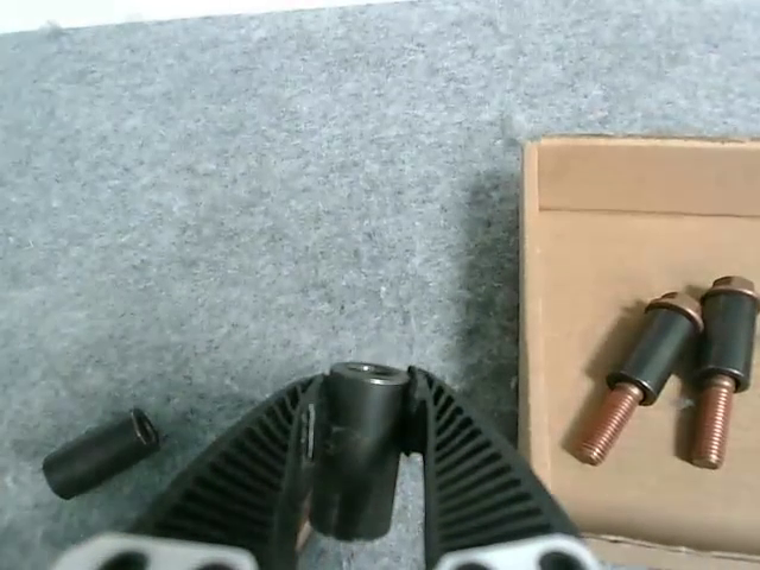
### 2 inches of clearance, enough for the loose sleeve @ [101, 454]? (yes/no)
yes

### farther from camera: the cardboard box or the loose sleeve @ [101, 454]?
cardboard box

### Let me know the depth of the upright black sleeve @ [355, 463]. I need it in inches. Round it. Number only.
5

